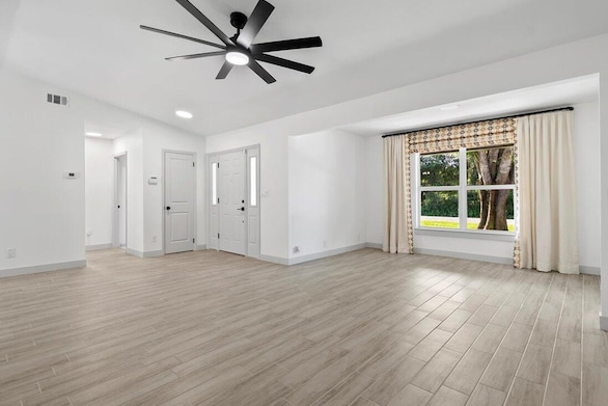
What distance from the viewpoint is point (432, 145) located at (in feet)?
20.7

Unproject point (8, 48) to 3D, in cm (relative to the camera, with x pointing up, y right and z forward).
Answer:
(213, -407, 402)

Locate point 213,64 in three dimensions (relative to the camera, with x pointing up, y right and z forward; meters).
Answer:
(1.86, -1.22, 4.03)

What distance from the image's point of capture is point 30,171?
492cm

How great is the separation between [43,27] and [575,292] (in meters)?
7.32

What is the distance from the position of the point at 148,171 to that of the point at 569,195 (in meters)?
7.61

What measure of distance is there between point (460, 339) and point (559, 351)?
70 cm

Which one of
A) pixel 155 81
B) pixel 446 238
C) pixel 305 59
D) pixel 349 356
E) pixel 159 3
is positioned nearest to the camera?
pixel 349 356

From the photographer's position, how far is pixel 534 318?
3.15 meters

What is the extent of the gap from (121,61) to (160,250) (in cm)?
388

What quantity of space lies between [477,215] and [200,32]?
5.70 metres

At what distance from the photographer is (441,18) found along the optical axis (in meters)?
2.88

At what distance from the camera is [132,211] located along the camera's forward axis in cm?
664

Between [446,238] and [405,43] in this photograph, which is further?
[446,238]

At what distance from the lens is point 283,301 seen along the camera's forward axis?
140 inches

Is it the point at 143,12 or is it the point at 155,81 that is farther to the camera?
the point at 155,81

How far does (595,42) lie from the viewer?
2.86m

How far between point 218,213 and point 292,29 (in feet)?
15.7

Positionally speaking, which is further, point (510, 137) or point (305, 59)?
point (510, 137)

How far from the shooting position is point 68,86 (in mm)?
5149

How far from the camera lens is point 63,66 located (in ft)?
14.6

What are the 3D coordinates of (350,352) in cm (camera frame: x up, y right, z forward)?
(-117, 36, 240)

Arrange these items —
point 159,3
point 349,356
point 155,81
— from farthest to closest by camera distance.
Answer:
1. point 155,81
2. point 159,3
3. point 349,356
